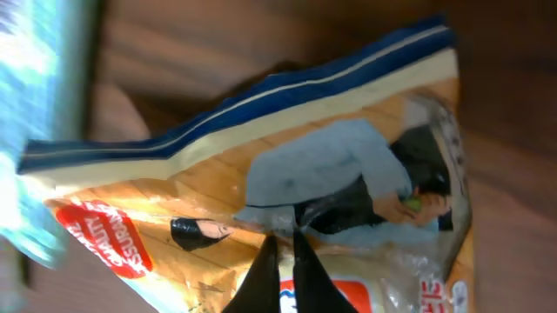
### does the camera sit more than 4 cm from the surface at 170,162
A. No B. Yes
B

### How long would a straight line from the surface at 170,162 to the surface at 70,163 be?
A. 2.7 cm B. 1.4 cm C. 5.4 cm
A

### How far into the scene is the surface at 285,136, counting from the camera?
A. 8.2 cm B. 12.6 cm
A

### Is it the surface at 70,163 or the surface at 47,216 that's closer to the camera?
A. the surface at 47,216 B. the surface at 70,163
B

